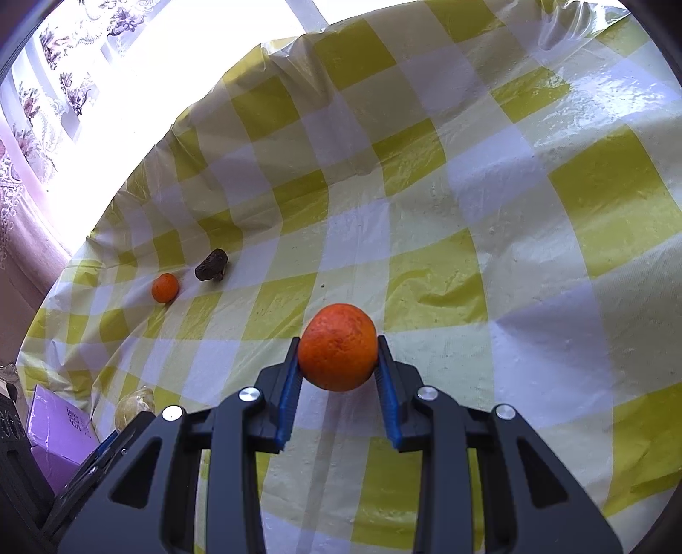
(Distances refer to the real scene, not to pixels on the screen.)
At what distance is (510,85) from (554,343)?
17.5cm

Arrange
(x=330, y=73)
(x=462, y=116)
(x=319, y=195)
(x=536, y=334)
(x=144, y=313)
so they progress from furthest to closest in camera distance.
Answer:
(x=144, y=313) > (x=319, y=195) > (x=330, y=73) > (x=462, y=116) > (x=536, y=334)

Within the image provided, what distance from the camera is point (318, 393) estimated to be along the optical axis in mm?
133

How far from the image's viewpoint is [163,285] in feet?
0.939

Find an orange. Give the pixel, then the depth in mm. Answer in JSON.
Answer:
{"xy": [337, 346], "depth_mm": 96}

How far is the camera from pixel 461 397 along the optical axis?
3.90 inches

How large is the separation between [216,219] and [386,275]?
0.709 feet

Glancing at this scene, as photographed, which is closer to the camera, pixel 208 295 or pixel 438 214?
pixel 438 214

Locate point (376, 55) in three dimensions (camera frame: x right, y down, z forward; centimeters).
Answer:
(3.0, -18.8, 15.8)

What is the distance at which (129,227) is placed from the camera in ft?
1.038

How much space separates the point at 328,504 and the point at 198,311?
22.6 centimetres

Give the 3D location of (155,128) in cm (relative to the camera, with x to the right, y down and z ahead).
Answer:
(-26.2, -21.7, 25.7)

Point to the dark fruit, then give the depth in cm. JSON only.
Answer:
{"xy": [212, 265], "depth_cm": 25.0}

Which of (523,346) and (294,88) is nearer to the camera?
(523,346)

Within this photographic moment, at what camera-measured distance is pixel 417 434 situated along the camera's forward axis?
64mm

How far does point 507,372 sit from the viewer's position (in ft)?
0.310

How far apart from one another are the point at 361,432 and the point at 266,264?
0.174 m

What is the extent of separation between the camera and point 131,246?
0.328 metres

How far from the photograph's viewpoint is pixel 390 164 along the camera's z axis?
19.9cm

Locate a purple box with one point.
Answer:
(59, 430)
